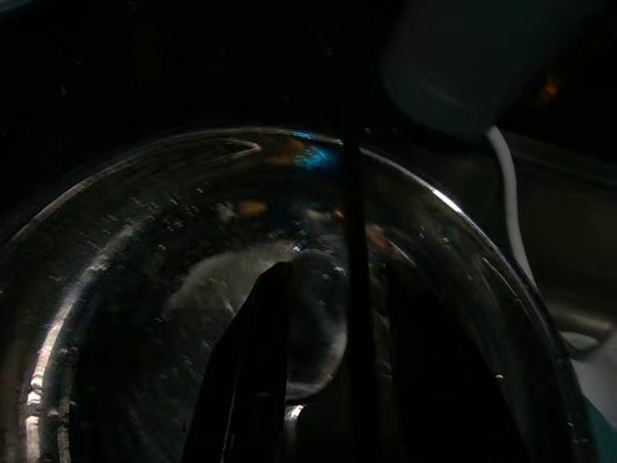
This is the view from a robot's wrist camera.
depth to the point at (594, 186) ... 0.406 metres.
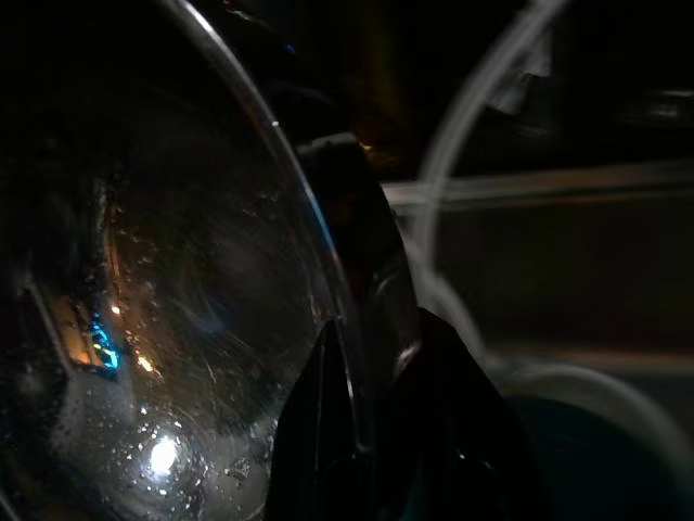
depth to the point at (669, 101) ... 0.384 metres.
